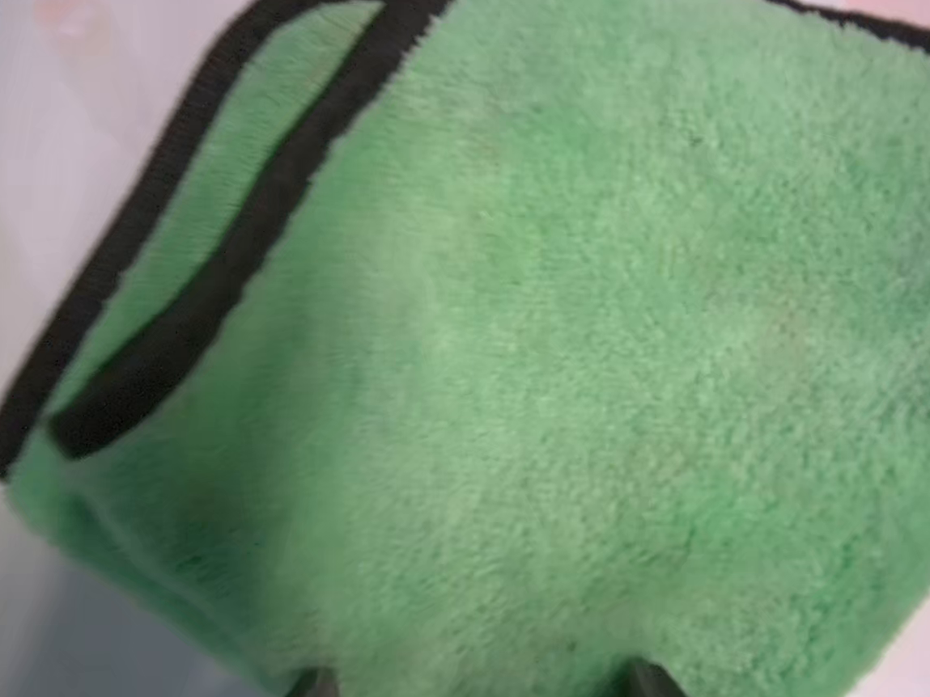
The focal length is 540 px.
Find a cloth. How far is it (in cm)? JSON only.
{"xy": [607, 351], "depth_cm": 10.1}
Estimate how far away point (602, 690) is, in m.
0.089
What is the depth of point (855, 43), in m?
0.108
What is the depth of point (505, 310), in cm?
10.4
